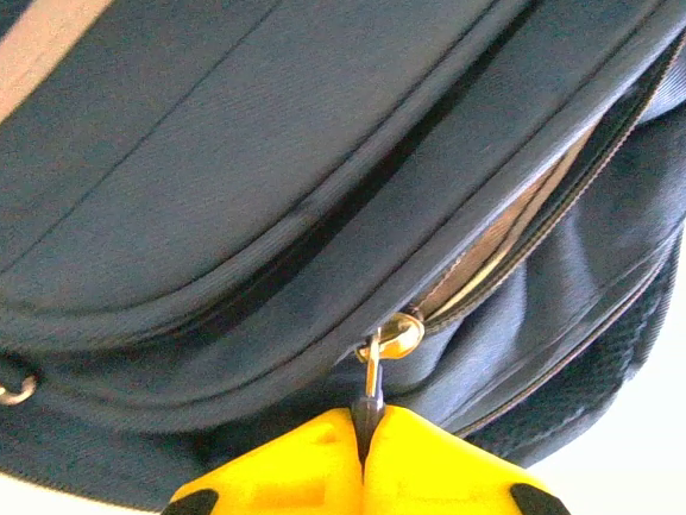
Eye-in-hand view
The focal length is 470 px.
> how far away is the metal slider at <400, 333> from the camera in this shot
Depth: 0.092 m.
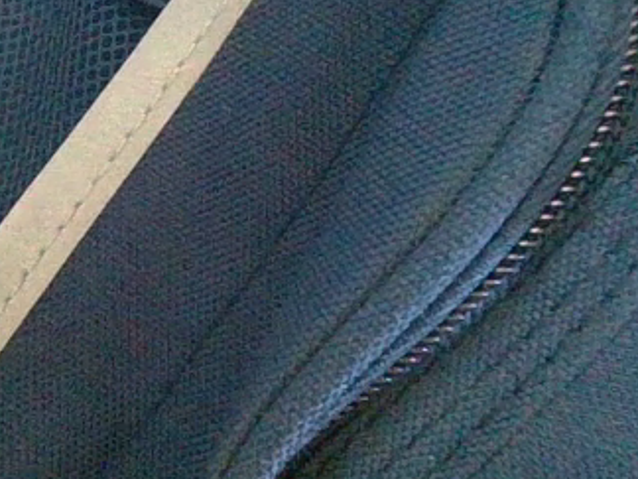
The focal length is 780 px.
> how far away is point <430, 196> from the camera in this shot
Depth: 0.078 m.
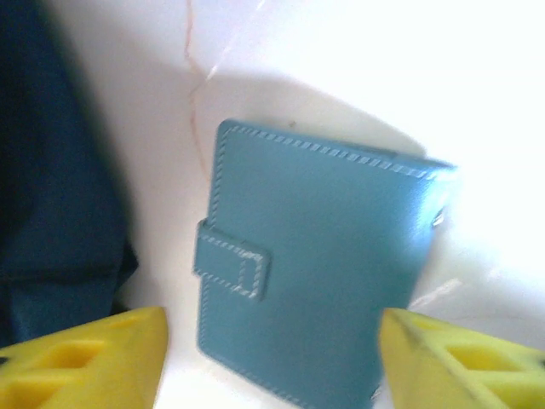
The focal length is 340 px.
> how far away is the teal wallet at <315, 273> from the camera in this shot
Depth: 0.110 m.
